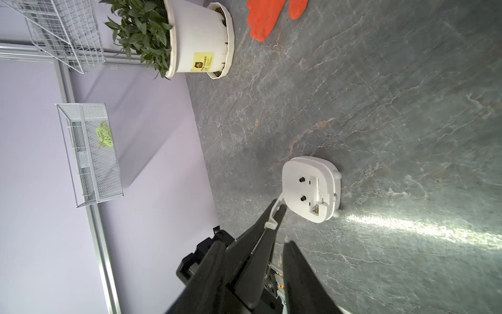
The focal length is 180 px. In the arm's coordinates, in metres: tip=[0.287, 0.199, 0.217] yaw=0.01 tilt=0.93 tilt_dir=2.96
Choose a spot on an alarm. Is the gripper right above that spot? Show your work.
Alarm: at (311, 188)
Going straight down, the gripper lands at: (389, 164)
Error right in the image ≈ -0.079 m
Error up in the image ≈ -0.052 m
Image right, in the arm's axes = (cos(yaw), sin(yaw)) = (cos(0.01), sin(0.01)) = (1.000, 0.010)
Image up, in the arm's axes = (-sin(yaw), cos(yaw)) = (-0.010, 1.000)
Move = error right × image right + error up × image up = -0.079 × (1.000, 0.010) + (-0.052) × (-0.010, 1.000) = (-0.078, -0.053) m
Goal = tip + move = (0.287, 0.199) + (-0.078, -0.053) = (0.209, 0.146) m
Distance to move = √((-0.078)² + (-0.053)²) = 0.094 m
Lined up (within 0.02 m)? 0.094 ≥ 0.02, so no
